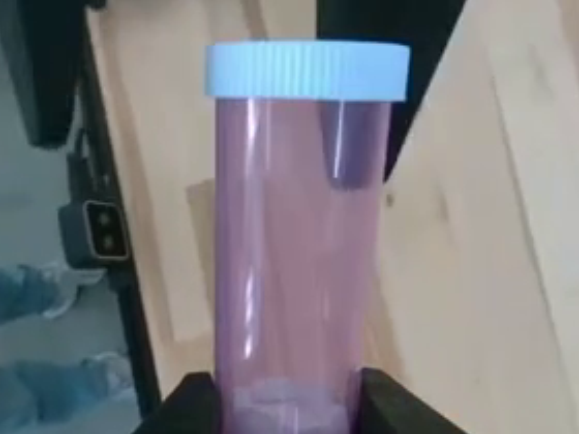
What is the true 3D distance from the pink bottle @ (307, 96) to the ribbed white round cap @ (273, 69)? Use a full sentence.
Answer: A straight line from the pink bottle @ (307, 96) to the ribbed white round cap @ (273, 69) would be 0.5 centimetres long.
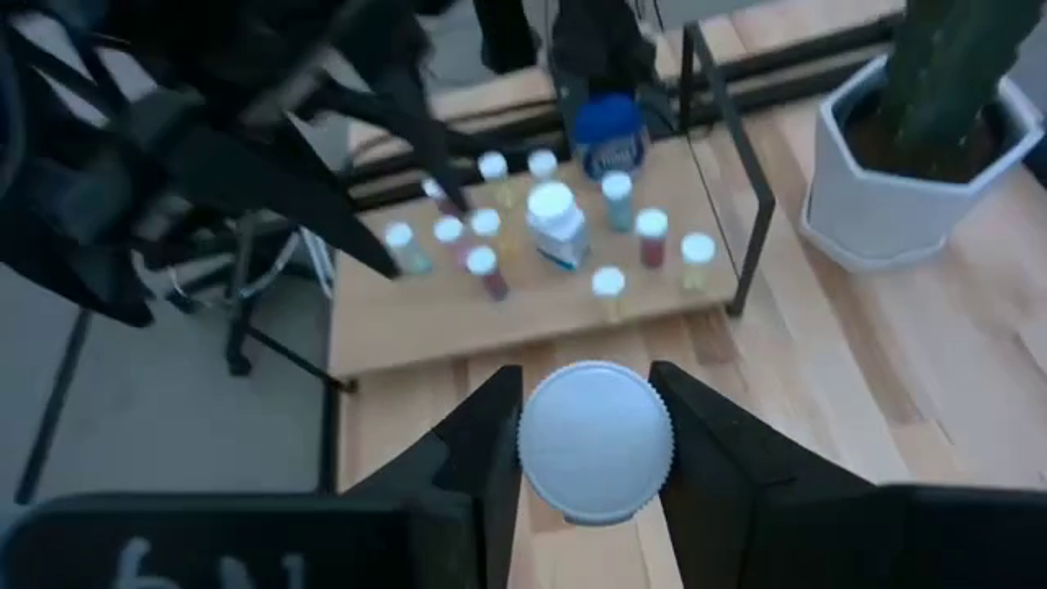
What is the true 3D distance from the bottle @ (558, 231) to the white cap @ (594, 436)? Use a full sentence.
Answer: A straight line from the bottle @ (558, 231) to the white cap @ (594, 436) would be 38.4 centimetres long.
